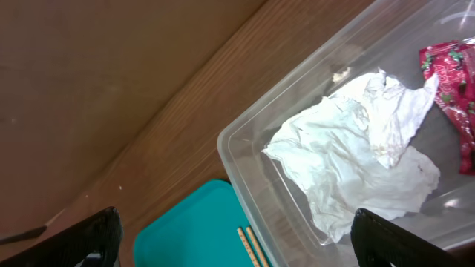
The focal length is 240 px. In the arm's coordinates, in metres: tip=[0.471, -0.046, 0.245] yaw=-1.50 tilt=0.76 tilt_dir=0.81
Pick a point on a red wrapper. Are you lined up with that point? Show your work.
Red wrapper: pixel (447, 58)
Spot straight below the gripper: (339, 179)
Offset right in the picture ≈ 0.106 m
Offset up in the picture ≈ 0.124 m
Picture right, in the arm's axes = (cos(yaw), sin(yaw)) = (cos(-1.50), sin(-1.50)) = (0.071, -0.997)
Picture up, in the arm's axes = (-sin(yaw), cos(yaw)) = (0.997, 0.071)
Move = offset right * picture right + offset up * picture up = 0.106 * (0.071, -0.997) + 0.124 * (0.997, 0.071) = (0.131, -0.097) m
Goal = tip + move = (0.471, -0.046) + (0.131, -0.097) = (0.602, -0.143) m
Distance to move = sqrt(0.131^2 + (-0.097)^2) = 0.163 m
Lined up (within 0.02 m)? 0.163 >= 0.02, so no
